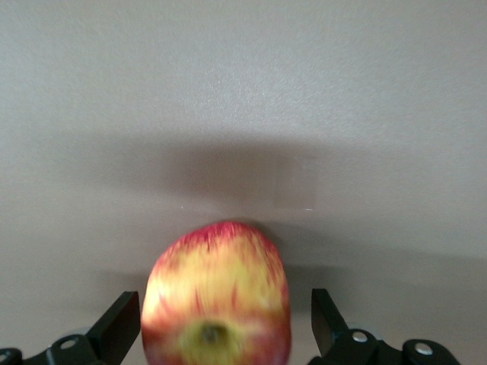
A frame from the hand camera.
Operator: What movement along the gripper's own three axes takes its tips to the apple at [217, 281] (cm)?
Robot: 0.1 cm left, 2.9 cm up, 4.6 cm back
